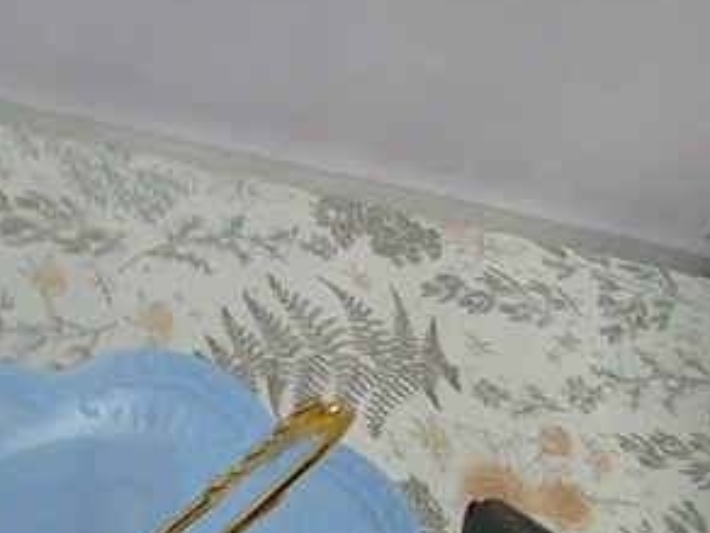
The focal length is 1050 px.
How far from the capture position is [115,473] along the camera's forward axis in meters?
0.236

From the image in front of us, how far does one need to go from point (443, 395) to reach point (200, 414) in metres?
0.326

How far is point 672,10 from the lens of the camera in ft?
1.880

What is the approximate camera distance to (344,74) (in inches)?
23.11

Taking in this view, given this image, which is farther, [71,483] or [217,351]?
[217,351]

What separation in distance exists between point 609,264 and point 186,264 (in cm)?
27.9

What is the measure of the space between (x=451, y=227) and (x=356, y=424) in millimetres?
163

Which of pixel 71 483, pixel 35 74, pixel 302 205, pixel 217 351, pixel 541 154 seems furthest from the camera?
pixel 541 154

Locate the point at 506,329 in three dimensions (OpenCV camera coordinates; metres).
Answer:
(0.085, 0.038, 0.610)

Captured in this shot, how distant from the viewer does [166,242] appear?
550 mm

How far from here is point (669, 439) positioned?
60.8 cm

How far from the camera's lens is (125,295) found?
52.0 cm

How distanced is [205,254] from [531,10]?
0.209 m

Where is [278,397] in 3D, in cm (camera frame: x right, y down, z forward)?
(-3.9, 6.6, 51.9)

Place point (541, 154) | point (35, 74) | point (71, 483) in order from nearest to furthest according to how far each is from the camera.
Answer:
point (71, 483) → point (35, 74) → point (541, 154)

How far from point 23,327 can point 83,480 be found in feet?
0.889

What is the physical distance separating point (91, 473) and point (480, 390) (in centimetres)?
36.4

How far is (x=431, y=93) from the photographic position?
0.604 m

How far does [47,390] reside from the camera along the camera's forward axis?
0.234m

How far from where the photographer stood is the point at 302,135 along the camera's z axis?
61.7 centimetres

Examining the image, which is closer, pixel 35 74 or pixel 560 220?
pixel 35 74

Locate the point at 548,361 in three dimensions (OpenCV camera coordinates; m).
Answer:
(0.108, 0.055, 0.607)
